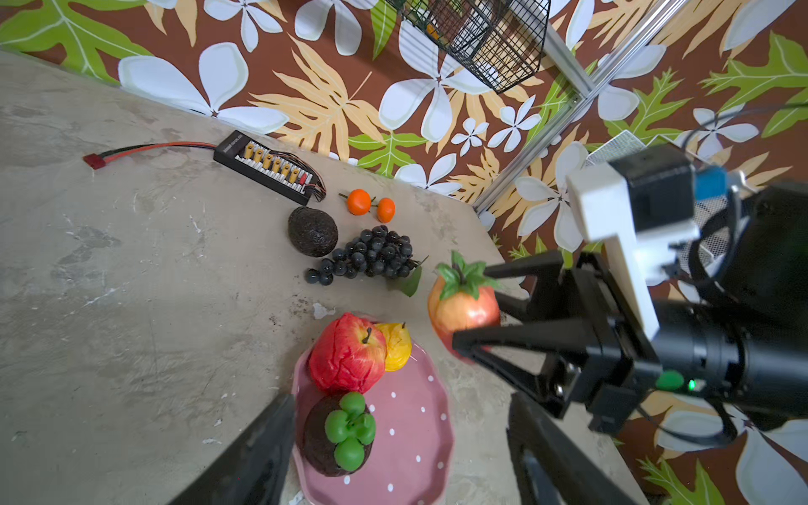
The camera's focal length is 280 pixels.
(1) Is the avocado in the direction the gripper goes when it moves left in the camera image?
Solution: Yes.
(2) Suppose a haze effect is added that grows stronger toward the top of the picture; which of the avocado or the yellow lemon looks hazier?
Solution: The avocado.
